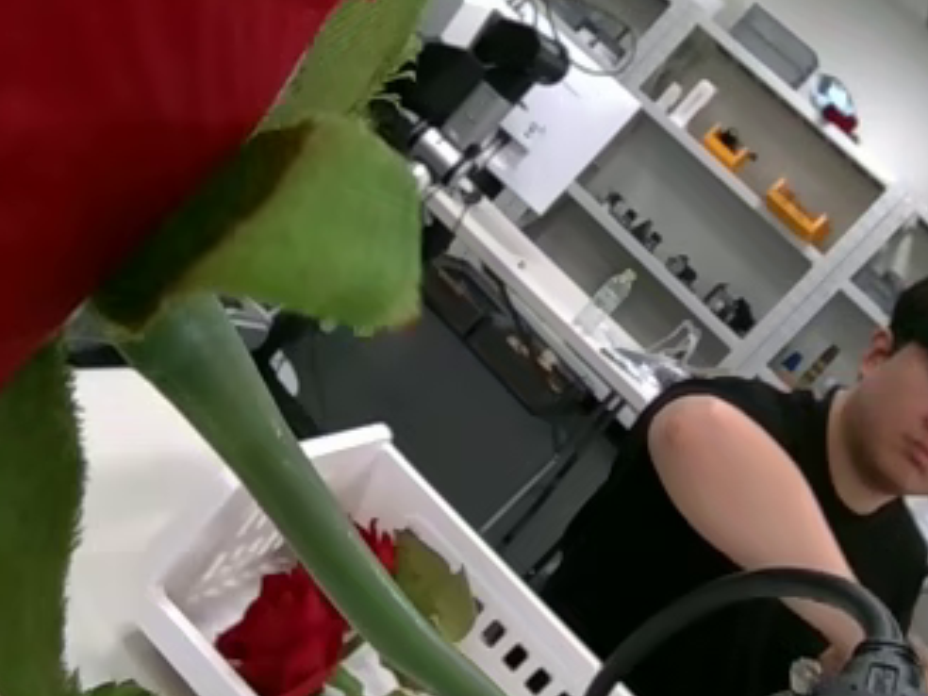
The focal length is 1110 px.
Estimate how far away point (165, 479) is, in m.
0.83
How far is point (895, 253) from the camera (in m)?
5.67
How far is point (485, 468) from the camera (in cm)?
405.4
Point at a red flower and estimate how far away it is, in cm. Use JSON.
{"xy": [290, 640], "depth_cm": 67.8}
